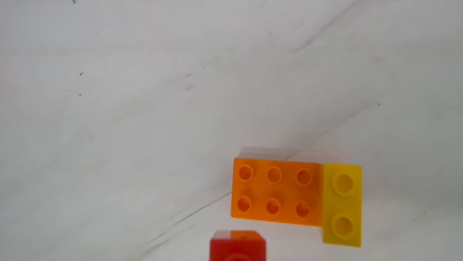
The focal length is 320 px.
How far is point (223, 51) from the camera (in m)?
0.206
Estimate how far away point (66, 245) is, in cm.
20.7
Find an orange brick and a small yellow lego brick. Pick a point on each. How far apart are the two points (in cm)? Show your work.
Orange brick: at (276, 188), depth ≈ 17.6 cm
Small yellow lego brick: at (340, 174), depth ≈ 13.7 cm
Offset in the image plane ≈ 2.6 cm
Depth offset = 17.6 - 13.7 = 3.9 cm
Total distance = sqrt(offset in the image plane^2 + depth offset^2) = sqrt(2.6^2 + 3.9^2) = 4.7 cm
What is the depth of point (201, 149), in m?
0.199
